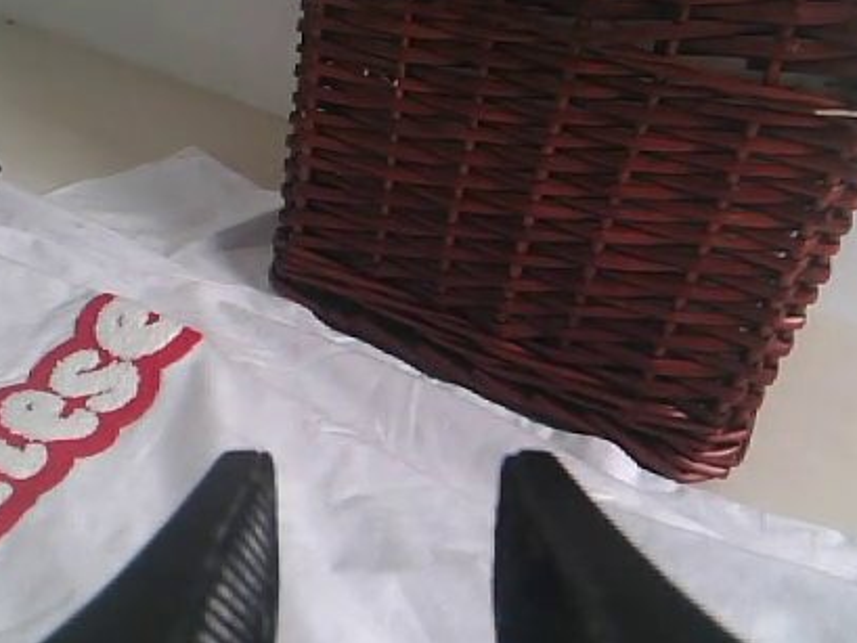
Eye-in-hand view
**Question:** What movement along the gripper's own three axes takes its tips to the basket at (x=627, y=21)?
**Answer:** Right by 10.5 centimeters / up by 0.6 centimeters / forward by 32.8 centimeters.

